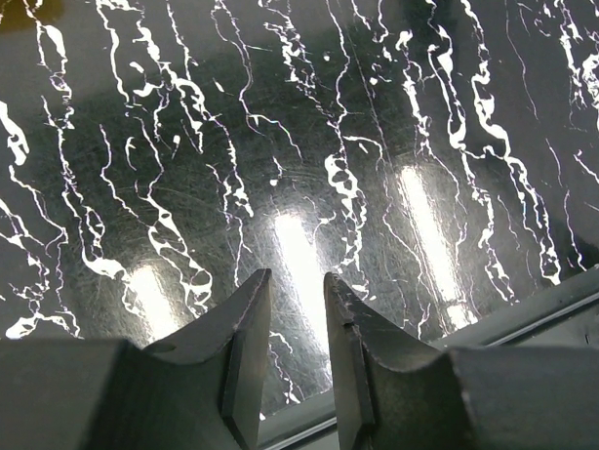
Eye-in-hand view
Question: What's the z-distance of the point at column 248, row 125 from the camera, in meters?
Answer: Approximately 0.338 m.

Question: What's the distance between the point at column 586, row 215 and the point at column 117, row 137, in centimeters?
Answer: 47.4 cm or so.

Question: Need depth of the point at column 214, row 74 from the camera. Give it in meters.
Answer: Its depth is about 0.333 m.

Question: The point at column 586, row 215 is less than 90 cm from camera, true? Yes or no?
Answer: Yes.

